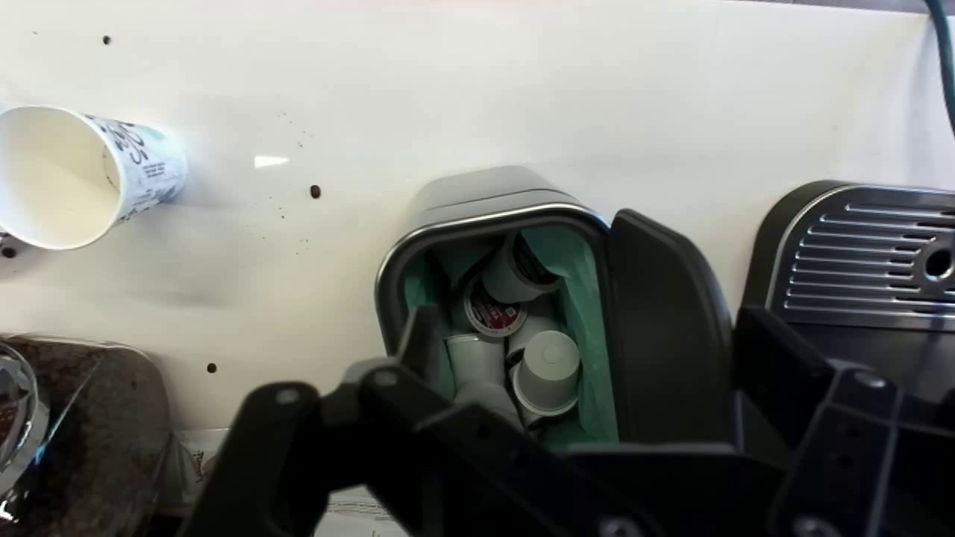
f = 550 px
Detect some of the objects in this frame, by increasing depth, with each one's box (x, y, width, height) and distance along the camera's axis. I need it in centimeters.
1. black trash bin: [375, 166, 363, 278], 23.1 cm
2. paper cup: [482, 233, 78, 71], 34.9 cm
3. white coffee pod: [511, 331, 69, 85], 36.2 cm
4. coffee bean container: [0, 336, 171, 201], 38.5 cm
5. paper cup: [451, 275, 76, 63], 38.6 cm
6. paper cup: [0, 106, 187, 144], 39.1 cm
7. white coffee pod: [445, 333, 60, 56], 40.6 cm
8. paper cup: [506, 295, 53, 70], 41.3 cm
9. black coffee machine: [743, 180, 212, 284], 45.2 cm
10. paper cup: [174, 428, 55, 76], 49.9 cm

